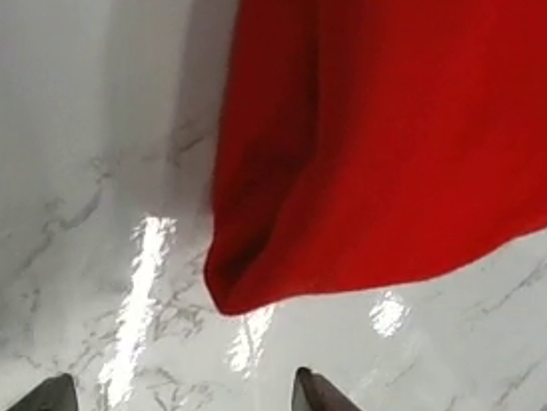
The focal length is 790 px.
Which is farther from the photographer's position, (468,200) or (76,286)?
(468,200)

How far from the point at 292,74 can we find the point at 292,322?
0.077 meters

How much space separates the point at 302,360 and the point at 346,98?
0.302 feet

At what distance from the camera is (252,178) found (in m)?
0.152

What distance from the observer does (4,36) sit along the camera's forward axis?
4.37 inches

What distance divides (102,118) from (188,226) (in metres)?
0.035

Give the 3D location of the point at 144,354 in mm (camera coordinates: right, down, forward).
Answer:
(-29, 34, 174)

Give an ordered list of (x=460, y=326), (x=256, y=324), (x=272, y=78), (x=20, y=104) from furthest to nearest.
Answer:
(x=460, y=326), (x=256, y=324), (x=272, y=78), (x=20, y=104)

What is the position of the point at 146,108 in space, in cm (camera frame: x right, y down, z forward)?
(-2.2, -1.6, 13.3)

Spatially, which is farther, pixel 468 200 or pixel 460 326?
pixel 460 326

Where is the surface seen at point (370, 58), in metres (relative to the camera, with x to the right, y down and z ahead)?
(0.017, -0.025, 0.143)

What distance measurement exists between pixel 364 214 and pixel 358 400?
0.104m

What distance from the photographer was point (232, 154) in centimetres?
14.7

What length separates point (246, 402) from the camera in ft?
0.695

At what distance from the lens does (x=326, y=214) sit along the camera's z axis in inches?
6.26

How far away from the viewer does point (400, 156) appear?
0.532 ft

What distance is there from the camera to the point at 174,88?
13.4 centimetres

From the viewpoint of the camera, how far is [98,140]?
0.131 metres

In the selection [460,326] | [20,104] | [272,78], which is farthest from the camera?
[460,326]

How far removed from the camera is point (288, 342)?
8.05 inches

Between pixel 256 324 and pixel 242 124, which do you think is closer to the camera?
pixel 242 124

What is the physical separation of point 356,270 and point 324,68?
0.182 feet

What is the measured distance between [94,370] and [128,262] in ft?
0.099
